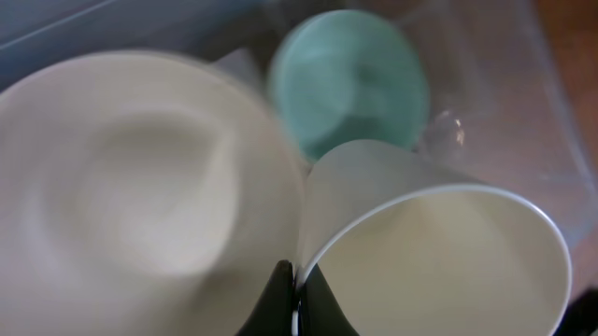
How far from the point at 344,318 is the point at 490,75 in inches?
14.67

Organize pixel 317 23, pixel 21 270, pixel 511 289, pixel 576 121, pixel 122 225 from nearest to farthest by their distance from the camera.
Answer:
pixel 511 289 → pixel 21 270 → pixel 122 225 → pixel 317 23 → pixel 576 121

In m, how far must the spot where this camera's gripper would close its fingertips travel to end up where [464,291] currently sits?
0.082

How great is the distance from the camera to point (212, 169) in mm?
237

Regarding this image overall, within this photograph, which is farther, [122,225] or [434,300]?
[122,225]

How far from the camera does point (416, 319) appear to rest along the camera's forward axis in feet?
0.435

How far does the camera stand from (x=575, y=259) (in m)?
0.391

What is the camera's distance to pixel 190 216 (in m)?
0.236

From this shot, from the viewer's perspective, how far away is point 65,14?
22.9cm

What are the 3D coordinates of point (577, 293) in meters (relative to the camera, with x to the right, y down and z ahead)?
(0.366, 0.165, 0.397)

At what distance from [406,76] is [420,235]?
0.154 m

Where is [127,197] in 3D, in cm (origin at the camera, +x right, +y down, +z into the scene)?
(-12.8, 2.1, 22.3)

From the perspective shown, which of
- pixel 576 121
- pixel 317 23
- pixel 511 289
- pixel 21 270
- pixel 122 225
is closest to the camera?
pixel 511 289

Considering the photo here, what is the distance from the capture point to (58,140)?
0.628ft

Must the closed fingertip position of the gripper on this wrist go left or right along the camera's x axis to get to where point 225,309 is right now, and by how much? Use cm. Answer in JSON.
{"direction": "left", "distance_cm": 5.5}

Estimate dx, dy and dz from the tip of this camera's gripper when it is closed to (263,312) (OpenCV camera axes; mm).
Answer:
(-7, -4, -33)

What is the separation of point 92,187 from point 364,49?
0.787ft

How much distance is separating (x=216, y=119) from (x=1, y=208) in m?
0.138

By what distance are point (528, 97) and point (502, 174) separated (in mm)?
98

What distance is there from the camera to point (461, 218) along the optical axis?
0.451 feet

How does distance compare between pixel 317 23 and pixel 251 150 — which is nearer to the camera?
pixel 251 150

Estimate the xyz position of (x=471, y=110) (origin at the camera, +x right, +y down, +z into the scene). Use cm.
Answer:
(19.0, -6.5, 33.5)

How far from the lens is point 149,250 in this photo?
23.1 centimetres

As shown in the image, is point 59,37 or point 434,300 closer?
point 434,300

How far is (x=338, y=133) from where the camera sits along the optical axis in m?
0.264

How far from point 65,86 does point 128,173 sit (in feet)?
0.235

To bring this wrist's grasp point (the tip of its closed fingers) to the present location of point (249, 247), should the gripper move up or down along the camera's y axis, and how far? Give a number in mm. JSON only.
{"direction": "down", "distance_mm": 29}
